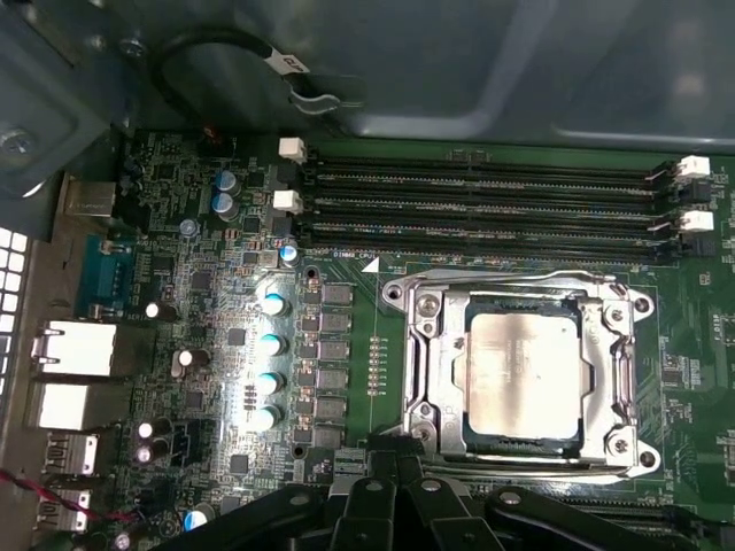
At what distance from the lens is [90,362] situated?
14.5cm

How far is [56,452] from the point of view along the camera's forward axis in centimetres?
15.4

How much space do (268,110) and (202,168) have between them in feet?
0.123

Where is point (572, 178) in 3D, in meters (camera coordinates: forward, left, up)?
(0.180, -0.082, 0.041)

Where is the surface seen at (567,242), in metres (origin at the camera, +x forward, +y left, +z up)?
(0.177, -0.078, 0.015)

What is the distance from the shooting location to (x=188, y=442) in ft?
0.527

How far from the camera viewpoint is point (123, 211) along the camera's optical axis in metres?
0.165

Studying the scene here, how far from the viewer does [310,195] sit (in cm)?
17.3

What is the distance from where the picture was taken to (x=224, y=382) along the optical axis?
0.172 m

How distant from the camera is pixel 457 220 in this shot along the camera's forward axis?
17.9 centimetres

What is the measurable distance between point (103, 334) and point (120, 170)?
7.4cm

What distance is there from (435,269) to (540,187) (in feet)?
0.176

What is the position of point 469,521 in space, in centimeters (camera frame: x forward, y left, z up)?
(9.5, -2.1, -5.1)

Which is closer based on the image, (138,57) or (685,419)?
(138,57)

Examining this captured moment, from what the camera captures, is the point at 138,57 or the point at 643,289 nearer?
the point at 138,57

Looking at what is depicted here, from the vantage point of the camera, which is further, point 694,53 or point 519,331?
point 519,331

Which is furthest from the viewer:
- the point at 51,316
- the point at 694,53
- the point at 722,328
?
the point at 722,328

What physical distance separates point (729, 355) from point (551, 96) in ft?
0.391

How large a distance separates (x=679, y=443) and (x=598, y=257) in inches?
2.93

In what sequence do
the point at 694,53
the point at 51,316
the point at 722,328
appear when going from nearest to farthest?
the point at 694,53
the point at 51,316
the point at 722,328

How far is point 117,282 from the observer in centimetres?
17.4

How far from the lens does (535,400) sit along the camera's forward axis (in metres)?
0.162

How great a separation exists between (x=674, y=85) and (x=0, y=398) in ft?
0.759
